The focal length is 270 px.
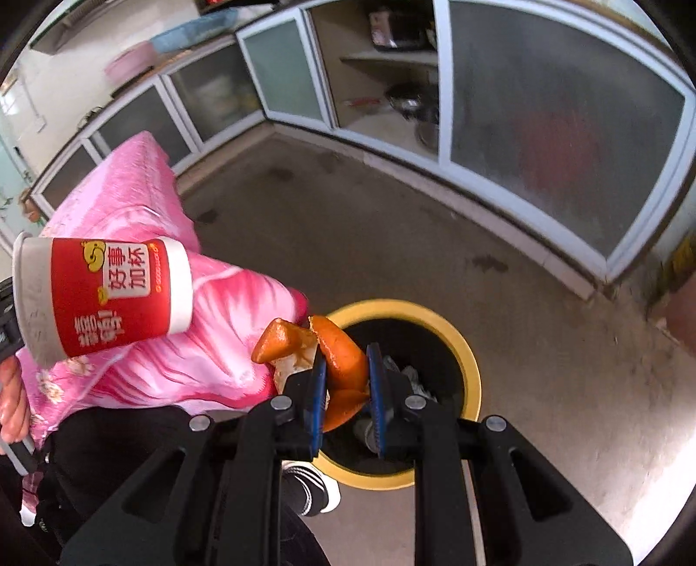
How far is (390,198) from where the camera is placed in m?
0.910

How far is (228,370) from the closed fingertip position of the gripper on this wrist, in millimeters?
244

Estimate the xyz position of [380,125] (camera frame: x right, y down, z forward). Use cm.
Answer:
(13.5, -64.2, 95.1)

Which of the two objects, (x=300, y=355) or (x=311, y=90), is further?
(x=311, y=90)

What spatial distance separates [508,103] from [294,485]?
2.941 feet

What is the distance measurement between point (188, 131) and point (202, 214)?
0.519 m

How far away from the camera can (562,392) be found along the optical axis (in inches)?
18.69

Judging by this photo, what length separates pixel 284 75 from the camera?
0.905 metres

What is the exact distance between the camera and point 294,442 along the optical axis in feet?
0.213

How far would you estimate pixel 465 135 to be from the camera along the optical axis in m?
0.588

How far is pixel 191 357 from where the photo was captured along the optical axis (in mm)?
263

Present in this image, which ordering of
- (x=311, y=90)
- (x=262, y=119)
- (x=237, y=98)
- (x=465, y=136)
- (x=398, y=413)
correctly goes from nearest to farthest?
(x=398, y=413) → (x=465, y=136) → (x=311, y=90) → (x=237, y=98) → (x=262, y=119)

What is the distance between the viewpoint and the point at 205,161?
1.252m

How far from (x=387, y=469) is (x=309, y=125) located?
4.169ft

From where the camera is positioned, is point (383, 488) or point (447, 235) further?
point (447, 235)

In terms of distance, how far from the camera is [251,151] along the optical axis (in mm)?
1341

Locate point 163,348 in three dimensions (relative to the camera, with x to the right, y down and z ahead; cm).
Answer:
(-20.4, 7.2, 24.0)

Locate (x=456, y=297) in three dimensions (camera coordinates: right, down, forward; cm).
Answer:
(29.2, 3.8, 67.4)

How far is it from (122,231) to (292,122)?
47.37 inches

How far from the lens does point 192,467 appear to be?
46 mm

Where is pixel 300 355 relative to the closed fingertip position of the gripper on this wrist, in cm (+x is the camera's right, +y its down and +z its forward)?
(-2.4, -0.2, -0.5)

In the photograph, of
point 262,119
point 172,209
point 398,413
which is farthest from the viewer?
point 262,119

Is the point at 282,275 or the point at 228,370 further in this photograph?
the point at 282,275

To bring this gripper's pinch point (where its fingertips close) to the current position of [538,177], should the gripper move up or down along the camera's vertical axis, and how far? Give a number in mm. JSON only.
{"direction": "up", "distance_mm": 296}

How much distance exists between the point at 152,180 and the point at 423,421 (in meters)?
0.517

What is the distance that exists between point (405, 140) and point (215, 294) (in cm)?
85.7

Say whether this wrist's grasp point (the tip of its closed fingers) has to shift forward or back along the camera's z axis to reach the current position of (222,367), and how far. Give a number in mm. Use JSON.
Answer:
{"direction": "forward", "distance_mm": 168}
